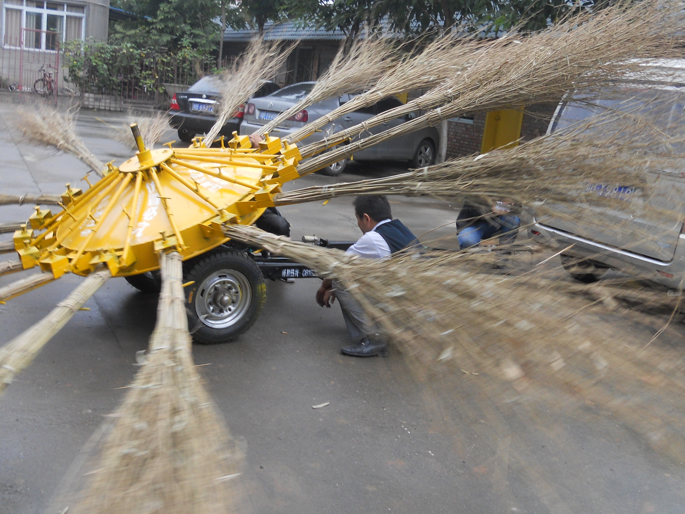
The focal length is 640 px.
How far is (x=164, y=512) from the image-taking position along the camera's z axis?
1598 mm

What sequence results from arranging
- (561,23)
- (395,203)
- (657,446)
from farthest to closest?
1. (395,203)
2. (561,23)
3. (657,446)

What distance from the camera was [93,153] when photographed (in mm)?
10498

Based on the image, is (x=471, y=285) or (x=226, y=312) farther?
(x=226, y=312)

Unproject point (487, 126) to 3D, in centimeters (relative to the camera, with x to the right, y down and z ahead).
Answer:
(225, -204, 1007)

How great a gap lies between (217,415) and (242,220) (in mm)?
1589

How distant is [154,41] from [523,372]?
63.4 feet

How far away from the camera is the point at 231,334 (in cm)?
420

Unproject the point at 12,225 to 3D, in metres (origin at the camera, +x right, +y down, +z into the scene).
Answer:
(-2.19, -0.21, 4.14)

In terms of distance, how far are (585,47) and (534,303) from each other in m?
2.17

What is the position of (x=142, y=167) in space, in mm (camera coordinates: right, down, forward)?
(-1247, -561, 3919)

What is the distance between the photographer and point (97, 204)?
12.8 ft

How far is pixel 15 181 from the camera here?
789 centimetres

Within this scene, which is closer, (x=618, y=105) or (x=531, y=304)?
(x=531, y=304)

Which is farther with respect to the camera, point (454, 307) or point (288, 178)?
point (288, 178)

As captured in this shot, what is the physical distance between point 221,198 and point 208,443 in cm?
223

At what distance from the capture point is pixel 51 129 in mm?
5098

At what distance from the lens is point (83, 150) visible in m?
4.97

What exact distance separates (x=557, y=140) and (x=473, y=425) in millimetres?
1629

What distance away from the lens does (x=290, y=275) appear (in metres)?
4.65

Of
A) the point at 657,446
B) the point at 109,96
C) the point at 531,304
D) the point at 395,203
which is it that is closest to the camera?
the point at 531,304

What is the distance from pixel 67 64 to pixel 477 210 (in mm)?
16876

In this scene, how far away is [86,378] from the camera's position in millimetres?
3618
